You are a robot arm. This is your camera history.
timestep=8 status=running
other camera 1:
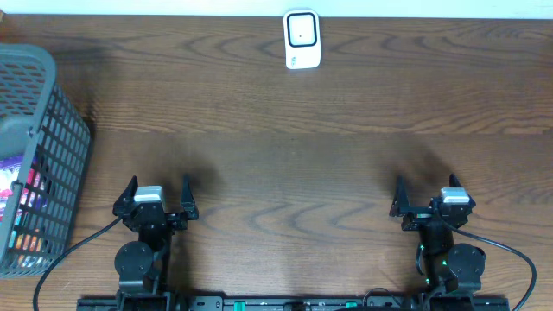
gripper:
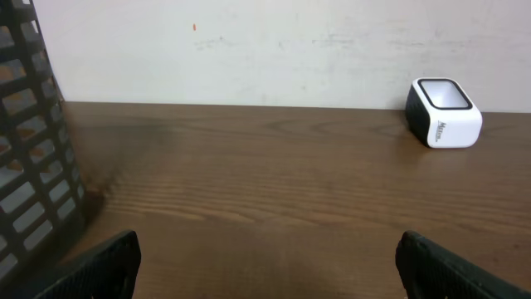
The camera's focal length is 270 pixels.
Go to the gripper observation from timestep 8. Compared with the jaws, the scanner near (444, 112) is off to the right.
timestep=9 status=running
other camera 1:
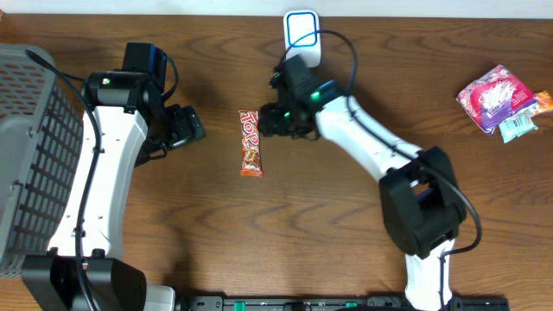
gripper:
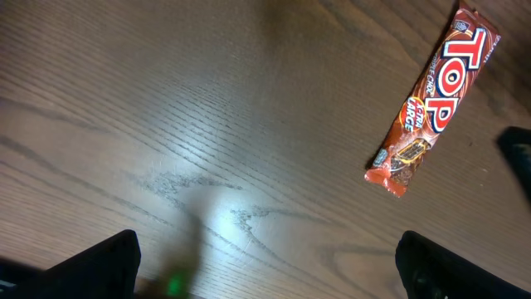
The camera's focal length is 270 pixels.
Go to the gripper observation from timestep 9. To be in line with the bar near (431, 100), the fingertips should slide 15.0 cm to the right.
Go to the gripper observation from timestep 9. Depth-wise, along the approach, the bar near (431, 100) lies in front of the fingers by 16.9 cm.
